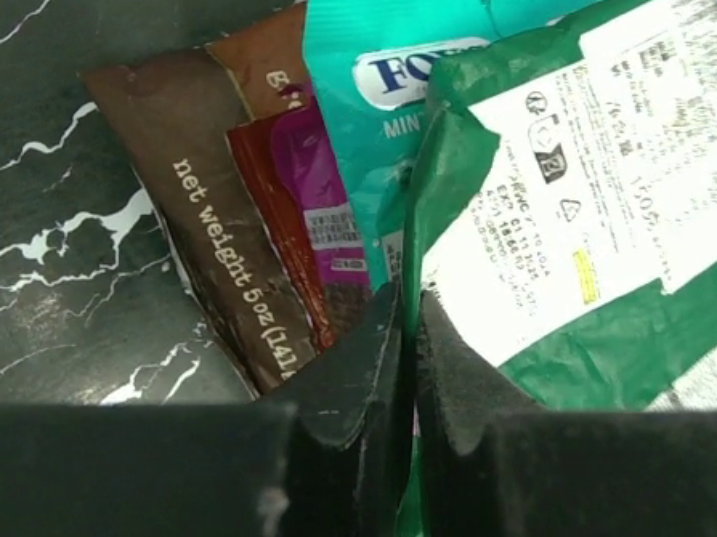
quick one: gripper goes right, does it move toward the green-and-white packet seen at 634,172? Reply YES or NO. YES.
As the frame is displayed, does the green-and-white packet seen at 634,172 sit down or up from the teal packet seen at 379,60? Down.
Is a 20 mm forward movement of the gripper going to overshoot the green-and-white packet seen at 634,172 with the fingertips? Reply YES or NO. NO.
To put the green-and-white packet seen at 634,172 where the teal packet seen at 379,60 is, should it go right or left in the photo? Left.
